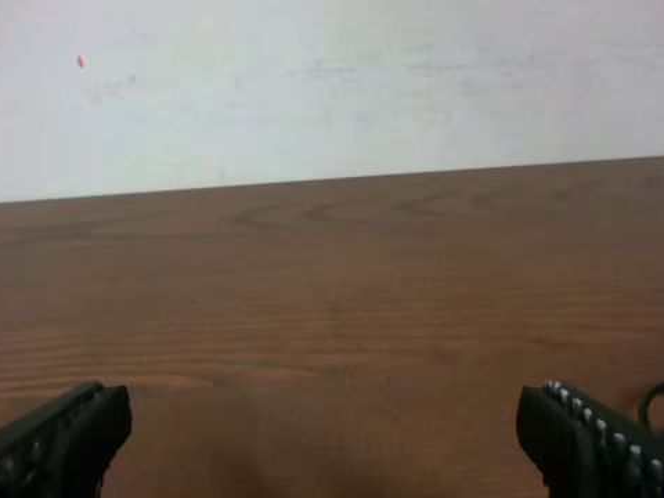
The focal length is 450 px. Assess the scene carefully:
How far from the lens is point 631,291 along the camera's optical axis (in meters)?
0.39

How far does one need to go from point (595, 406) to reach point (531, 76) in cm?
60.2

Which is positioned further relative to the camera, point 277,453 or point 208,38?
point 208,38

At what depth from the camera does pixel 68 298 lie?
39.8cm

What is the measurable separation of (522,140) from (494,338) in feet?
1.25

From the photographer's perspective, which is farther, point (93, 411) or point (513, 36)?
point (513, 36)

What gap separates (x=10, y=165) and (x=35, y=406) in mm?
381

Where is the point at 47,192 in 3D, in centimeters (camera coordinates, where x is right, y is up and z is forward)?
(-36.5, 7.2, 56.9)

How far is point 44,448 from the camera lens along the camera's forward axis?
0.07 metres

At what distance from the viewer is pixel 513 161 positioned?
638 millimetres

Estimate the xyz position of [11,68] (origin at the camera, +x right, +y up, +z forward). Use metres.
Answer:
(-0.361, 0.204, 0.498)

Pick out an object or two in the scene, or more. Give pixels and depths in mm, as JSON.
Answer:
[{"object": "white wall", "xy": [324, 83], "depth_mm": 552}]

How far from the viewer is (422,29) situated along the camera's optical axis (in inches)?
21.15

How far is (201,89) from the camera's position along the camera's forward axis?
1.755 feet

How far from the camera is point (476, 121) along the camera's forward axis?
1.973 ft

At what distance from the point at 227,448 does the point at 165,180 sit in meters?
0.41

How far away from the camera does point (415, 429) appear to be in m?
0.28

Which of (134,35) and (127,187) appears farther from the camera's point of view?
(127,187)
